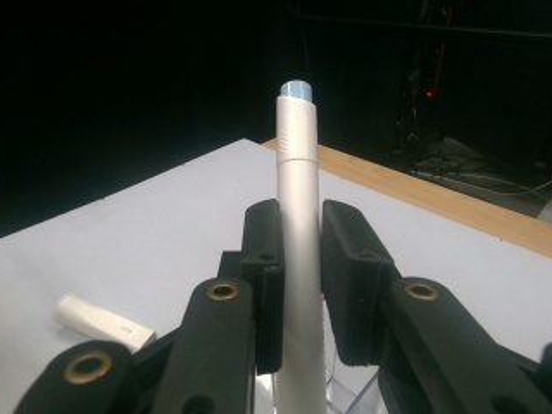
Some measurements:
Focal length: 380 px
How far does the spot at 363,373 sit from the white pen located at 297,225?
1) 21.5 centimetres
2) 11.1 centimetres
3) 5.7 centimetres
1
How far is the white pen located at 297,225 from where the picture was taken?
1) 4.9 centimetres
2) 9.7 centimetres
2
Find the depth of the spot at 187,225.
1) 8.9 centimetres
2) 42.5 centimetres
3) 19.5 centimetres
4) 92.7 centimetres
2
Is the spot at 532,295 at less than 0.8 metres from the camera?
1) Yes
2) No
1
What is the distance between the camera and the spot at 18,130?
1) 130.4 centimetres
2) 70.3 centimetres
2
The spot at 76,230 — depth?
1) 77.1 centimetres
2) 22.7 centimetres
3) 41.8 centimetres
3
